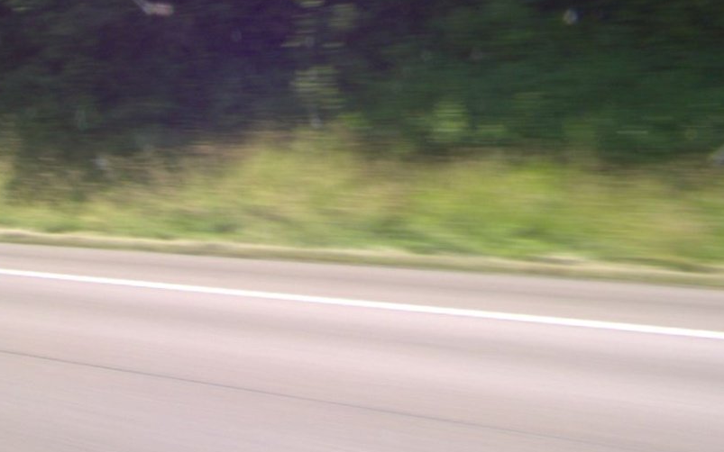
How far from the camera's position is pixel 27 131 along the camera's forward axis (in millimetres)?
23870

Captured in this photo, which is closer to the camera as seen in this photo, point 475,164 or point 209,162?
point 475,164

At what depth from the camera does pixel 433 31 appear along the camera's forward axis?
864 inches

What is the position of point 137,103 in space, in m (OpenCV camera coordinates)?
(-5.94, -3.13, 22.78)

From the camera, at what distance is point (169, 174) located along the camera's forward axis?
794 inches

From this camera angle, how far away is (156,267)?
1250cm

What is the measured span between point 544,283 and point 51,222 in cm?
1168

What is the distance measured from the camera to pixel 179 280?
36.6ft

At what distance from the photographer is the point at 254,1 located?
22519 mm

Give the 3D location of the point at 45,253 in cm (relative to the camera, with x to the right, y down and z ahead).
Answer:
(-520, 46, 1408)

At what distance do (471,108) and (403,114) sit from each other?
4.94 feet

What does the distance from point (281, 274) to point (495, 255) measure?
4316mm

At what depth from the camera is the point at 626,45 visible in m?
19.9

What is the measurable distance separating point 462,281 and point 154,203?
31.0 ft

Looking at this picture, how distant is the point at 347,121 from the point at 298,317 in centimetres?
1120

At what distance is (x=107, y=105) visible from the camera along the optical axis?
24.2 meters

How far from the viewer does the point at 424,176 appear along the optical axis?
1779cm

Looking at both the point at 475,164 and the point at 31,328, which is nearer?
the point at 31,328

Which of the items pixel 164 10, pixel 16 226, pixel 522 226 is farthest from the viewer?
pixel 164 10

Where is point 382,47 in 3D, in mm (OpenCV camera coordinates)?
(487, -4252, 21835)

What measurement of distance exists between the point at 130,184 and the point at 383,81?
21.1 feet

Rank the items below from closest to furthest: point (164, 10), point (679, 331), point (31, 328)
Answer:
point (31, 328) < point (679, 331) < point (164, 10)

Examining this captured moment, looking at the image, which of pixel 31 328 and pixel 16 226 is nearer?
pixel 31 328
